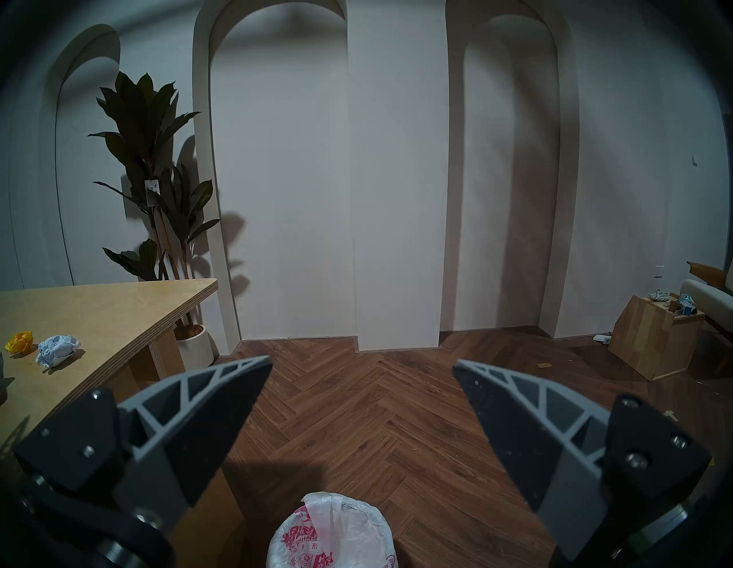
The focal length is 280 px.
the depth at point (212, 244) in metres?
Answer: 1.51
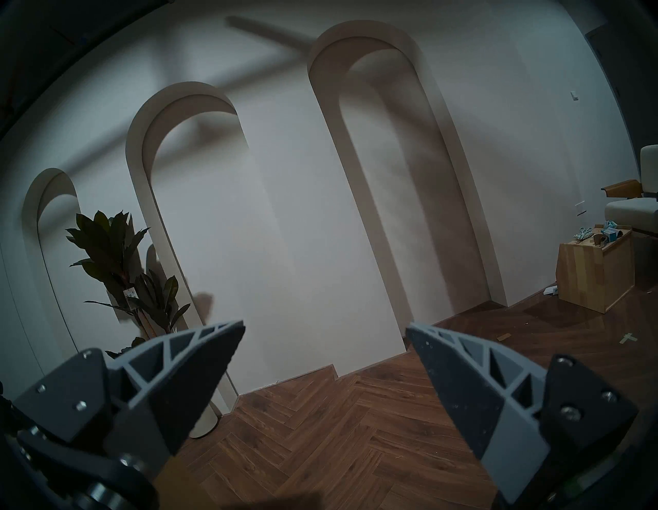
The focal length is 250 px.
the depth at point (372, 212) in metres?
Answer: 1.73
